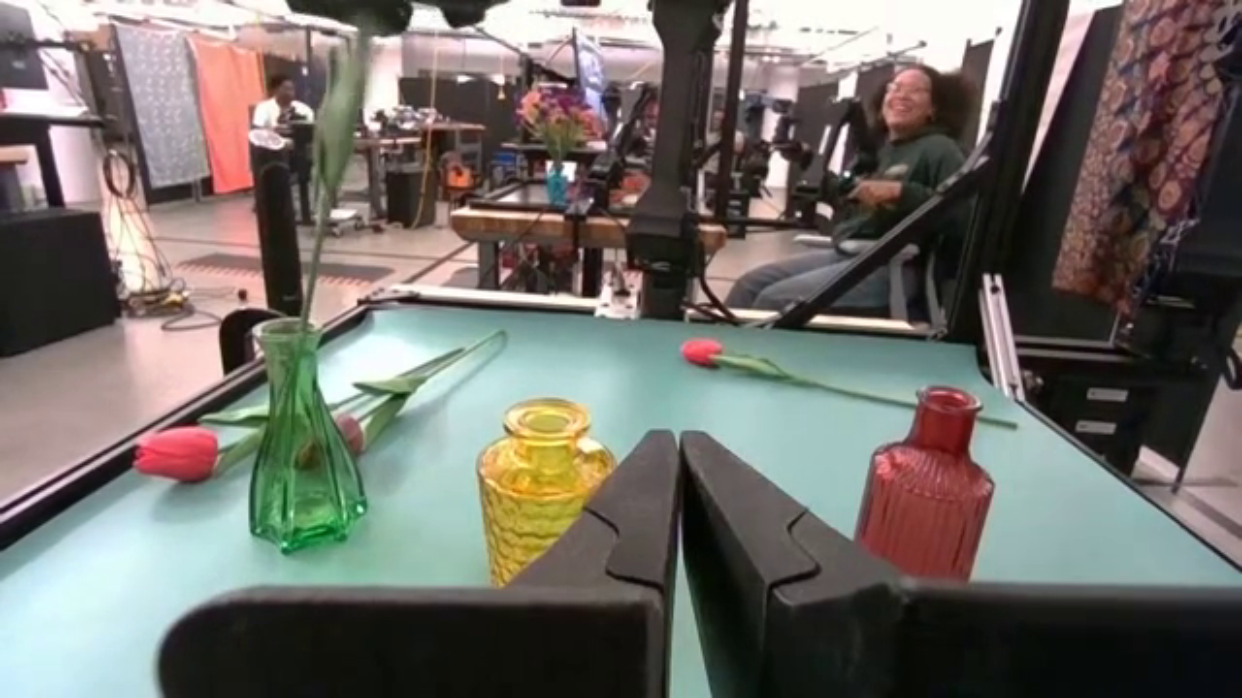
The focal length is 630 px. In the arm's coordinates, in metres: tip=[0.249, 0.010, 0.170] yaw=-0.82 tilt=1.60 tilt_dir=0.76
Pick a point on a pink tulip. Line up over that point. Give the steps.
Pink tulip: at (179, 452)
Where the gripper would land: below the image
Error right in the image ≈ -0.302 m
Error up in the image ≈ 0.270 m
Image right, in the arm's axes = (cos(yaw), sin(yaw)) = (cos(-0.82), sin(-0.82)) = (0.682, -0.731)
Image up, in the arm's axes = (-sin(yaw), cos(yaw)) = (0.731, 0.682)
Move = error right * image right + error up * image up = -0.302 * (0.682, -0.731) + 0.270 * (0.731, 0.682) = (-0.009, 0.405) m
New position = tip + move = (0.249, 0.010) + (-0.009, 0.405) = (0.240, 0.415) m
Length of the move = sqrt((-0.009)^2 + 0.405^2) = 0.405 m
Lined up before the move (within 0.02 m)? 0.405 >= 0.02, so no
